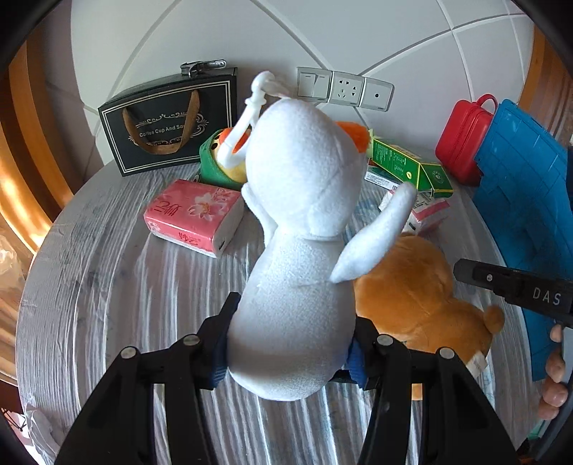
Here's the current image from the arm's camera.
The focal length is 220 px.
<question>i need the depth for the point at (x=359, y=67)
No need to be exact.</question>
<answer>37 centimeters</answer>
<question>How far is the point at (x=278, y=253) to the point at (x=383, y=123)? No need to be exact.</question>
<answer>59 centimeters</answer>
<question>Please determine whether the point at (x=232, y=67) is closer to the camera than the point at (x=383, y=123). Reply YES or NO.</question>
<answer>YES</answer>
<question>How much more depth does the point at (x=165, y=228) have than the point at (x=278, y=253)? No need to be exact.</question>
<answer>17 centimeters</answer>
